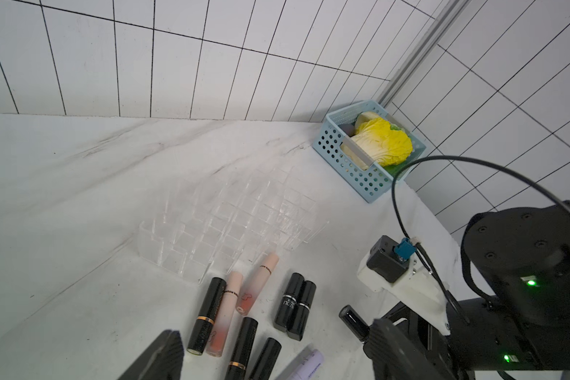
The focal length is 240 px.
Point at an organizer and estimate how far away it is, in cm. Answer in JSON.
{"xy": [219, 223], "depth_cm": 37.1}
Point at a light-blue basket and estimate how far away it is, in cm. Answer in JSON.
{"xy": [372, 181], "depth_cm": 51.6}
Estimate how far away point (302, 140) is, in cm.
60.3
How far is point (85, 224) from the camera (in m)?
0.298
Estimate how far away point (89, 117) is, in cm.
39.3
